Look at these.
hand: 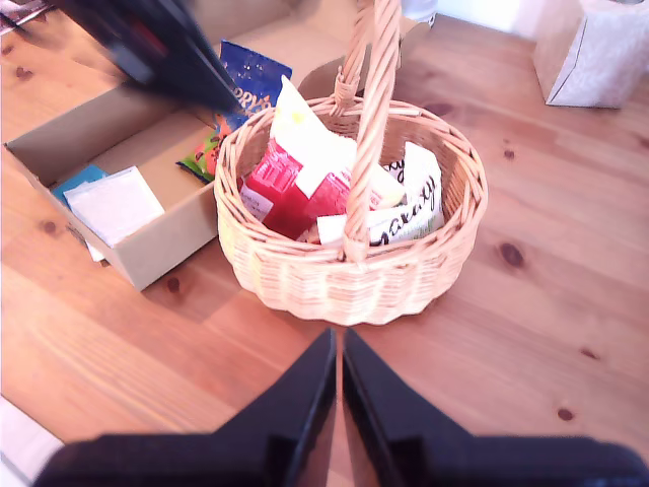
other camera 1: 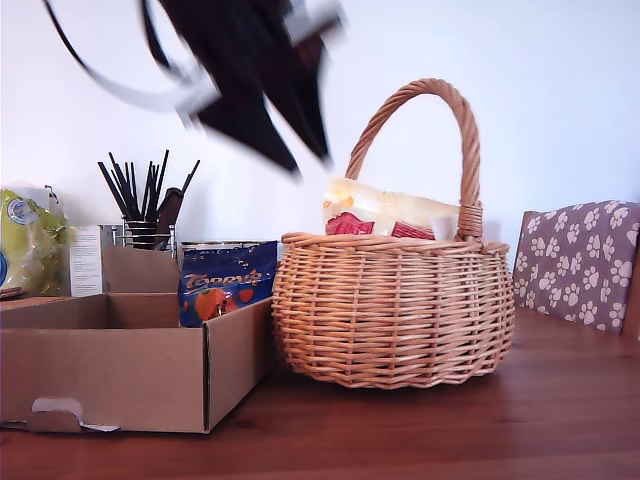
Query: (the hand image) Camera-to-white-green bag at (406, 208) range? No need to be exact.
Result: 33cm.
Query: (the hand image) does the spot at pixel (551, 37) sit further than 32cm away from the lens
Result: Yes.
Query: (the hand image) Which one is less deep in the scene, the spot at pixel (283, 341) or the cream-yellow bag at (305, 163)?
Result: The cream-yellow bag at (305, 163).
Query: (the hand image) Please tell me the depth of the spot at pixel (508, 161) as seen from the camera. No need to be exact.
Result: 54cm.
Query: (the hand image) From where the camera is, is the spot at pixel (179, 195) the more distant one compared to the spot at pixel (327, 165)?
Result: Yes.
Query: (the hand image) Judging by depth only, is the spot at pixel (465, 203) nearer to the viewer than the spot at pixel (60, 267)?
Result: Yes.
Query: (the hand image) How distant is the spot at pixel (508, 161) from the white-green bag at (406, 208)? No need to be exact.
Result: 27cm.
